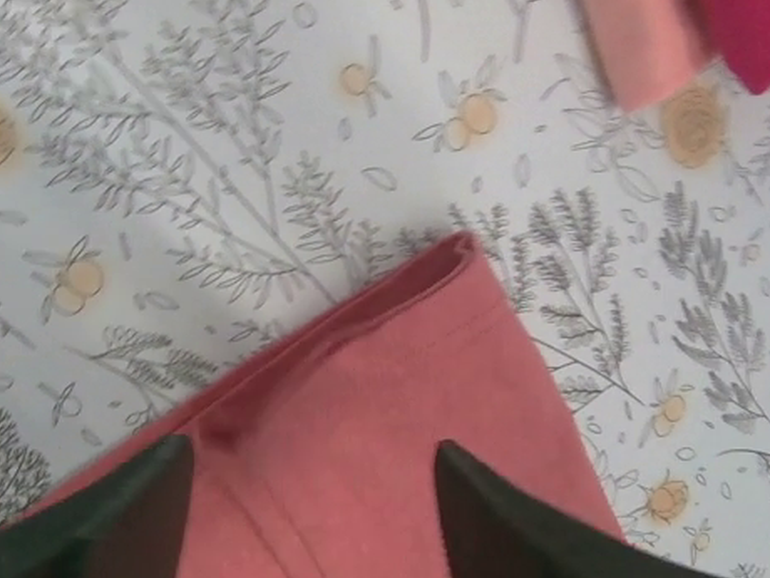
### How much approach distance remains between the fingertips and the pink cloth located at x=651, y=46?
approx. 12.5 cm

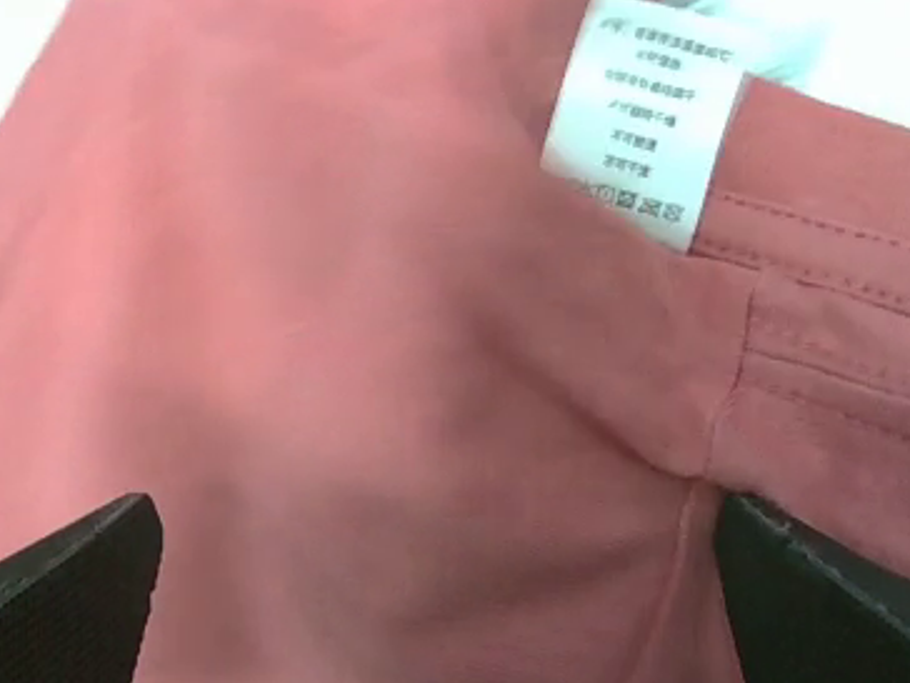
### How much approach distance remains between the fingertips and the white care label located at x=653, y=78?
approx. 5.7 cm

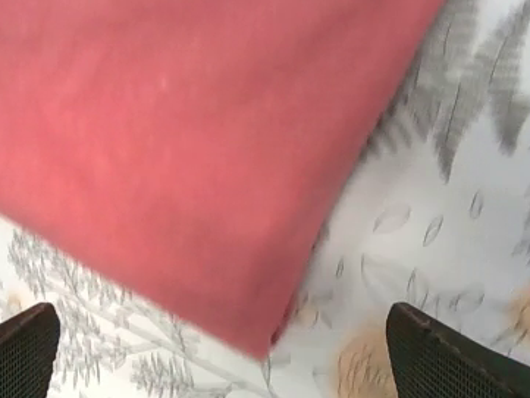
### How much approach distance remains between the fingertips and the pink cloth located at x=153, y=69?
approx. 10.6 cm

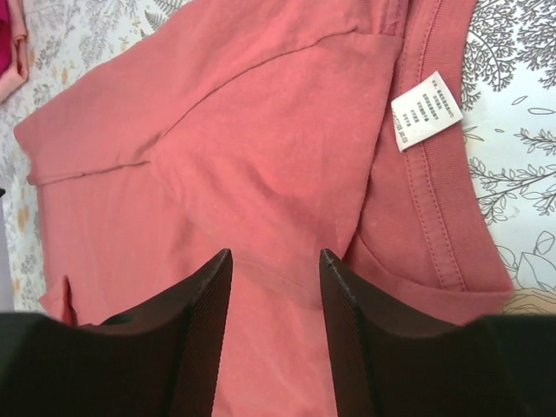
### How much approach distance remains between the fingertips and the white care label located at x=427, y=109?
approx. 6.9 cm

